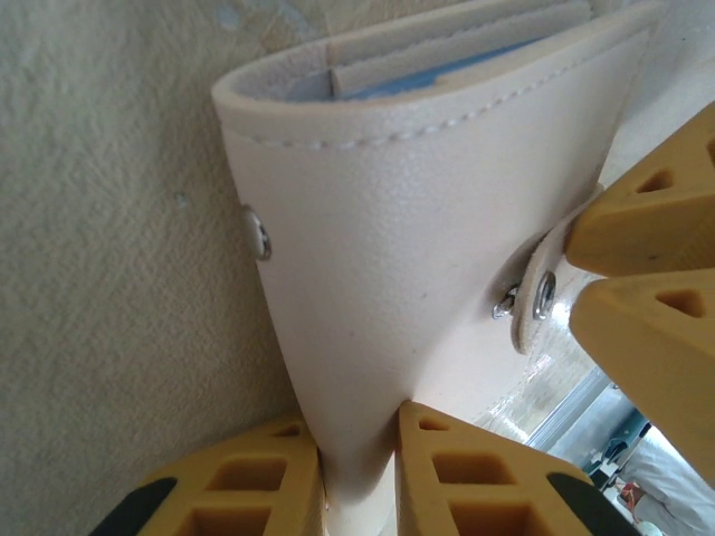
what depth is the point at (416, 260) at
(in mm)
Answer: 56 millimetres from the camera.
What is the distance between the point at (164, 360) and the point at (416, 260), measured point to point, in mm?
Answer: They're about 39 millimetres apart.
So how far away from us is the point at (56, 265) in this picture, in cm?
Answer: Roughly 4.7 centimetres from the viewpoint.
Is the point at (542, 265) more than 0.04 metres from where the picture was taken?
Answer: yep
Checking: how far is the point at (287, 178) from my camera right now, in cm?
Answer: I'd estimate 4.4 centimetres.
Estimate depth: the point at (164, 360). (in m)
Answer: Its depth is about 0.063 metres.
